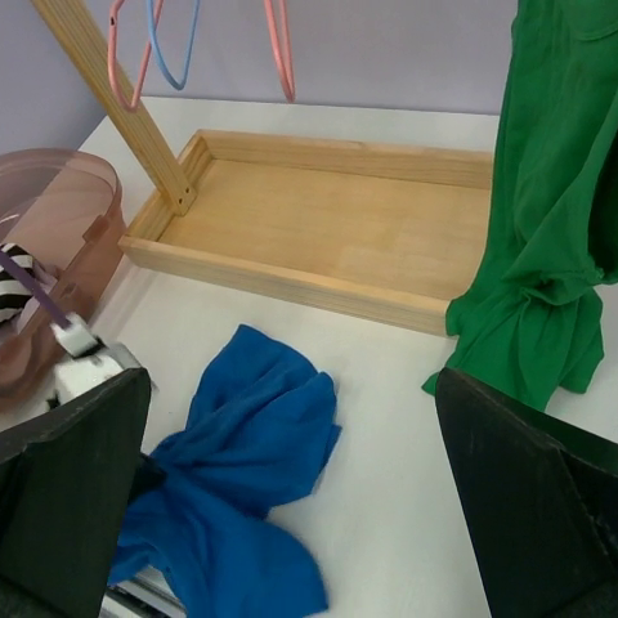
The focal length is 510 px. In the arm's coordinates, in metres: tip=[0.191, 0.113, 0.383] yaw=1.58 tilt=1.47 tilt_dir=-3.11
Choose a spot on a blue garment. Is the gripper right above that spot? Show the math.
Blue garment: at (250, 453)
Spot straight below the gripper: (403, 563)
Error right in the image: about -0.133 m
Error up in the image: about 0.099 m
Image right, in the arm's axes = (cos(yaw), sin(yaw)) = (cos(1.58), sin(1.58)) = (-0.009, 1.000)
Image up, in the arm's axes = (-sin(yaw), cos(yaw)) = (-1.000, -0.009)
Move = error right * image right + error up * image up = -0.133 * (-0.009, 1.000) + 0.099 * (-1.000, -0.009) = (-0.098, -0.134) m
Goal = tip + move = (0.191, 0.113) + (-0.098, -0.134) = (0.093, -0.021) m
Length of the move = sqrt((-0.098)^2 + (-0.134)^2) = 0.166 m
Lined up (within 0.02 m)? 0.166 >= 0.02, so no
